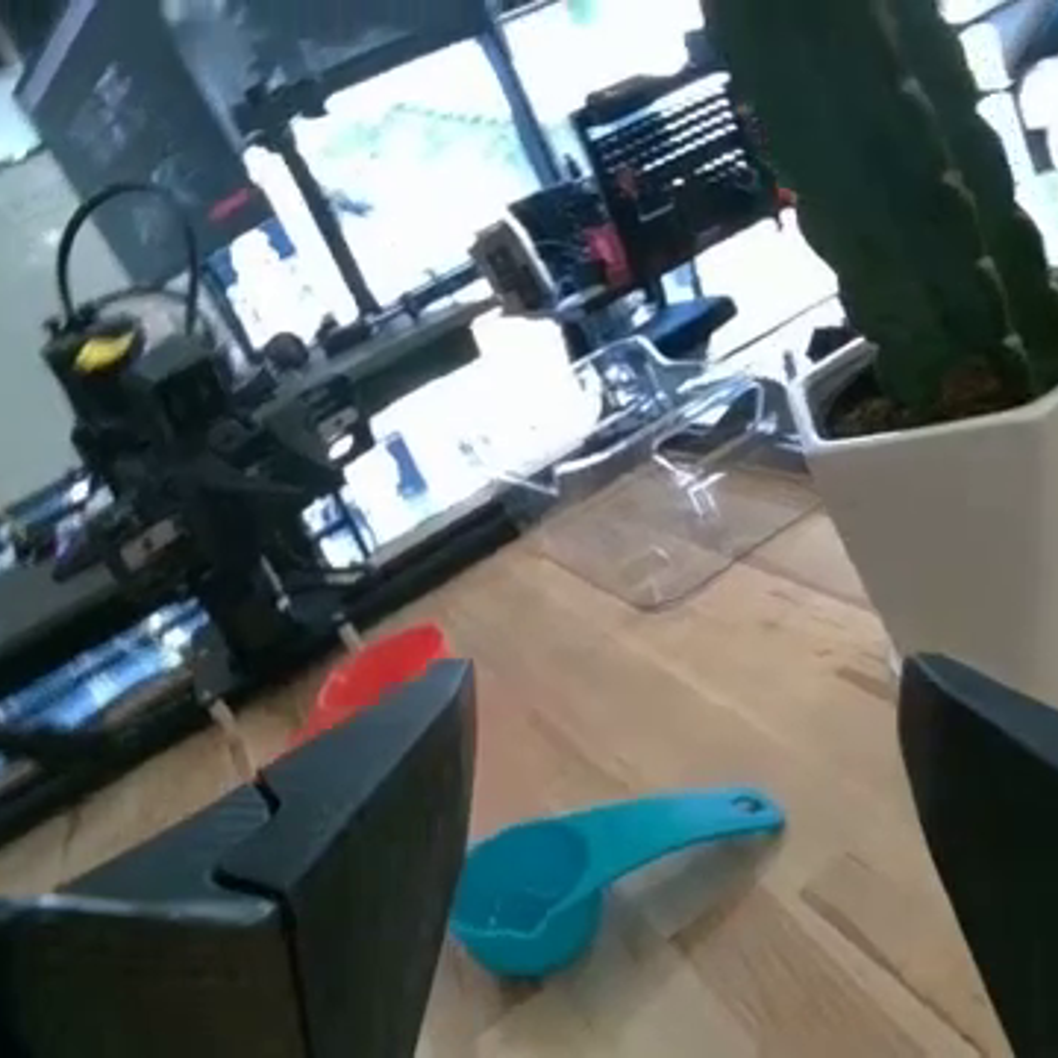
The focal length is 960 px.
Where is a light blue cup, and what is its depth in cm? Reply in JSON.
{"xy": [542, 868], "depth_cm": 37.8}
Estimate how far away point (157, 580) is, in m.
0.564
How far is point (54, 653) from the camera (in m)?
1.012
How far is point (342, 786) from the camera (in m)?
0.072
